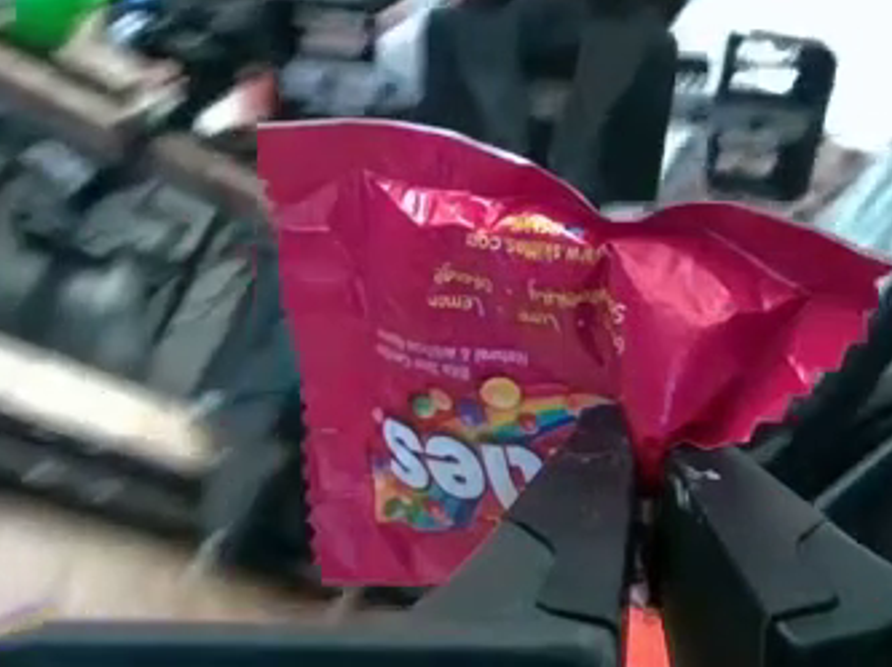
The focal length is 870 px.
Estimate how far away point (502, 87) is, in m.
0.256
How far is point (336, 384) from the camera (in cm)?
12.7
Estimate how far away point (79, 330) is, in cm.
224.5
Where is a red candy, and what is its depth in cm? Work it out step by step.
Pixel: (494, 309)
Edges: (302, 361), (879, 276)
Apparent size = sqrt((879 - 302)^2 + (361 - 276)^2) = 583 px
Real size: about 8.1 cm
Distance = focal length * real size / apparent size = 870 * 8.1 / 583 = 12.1 cm
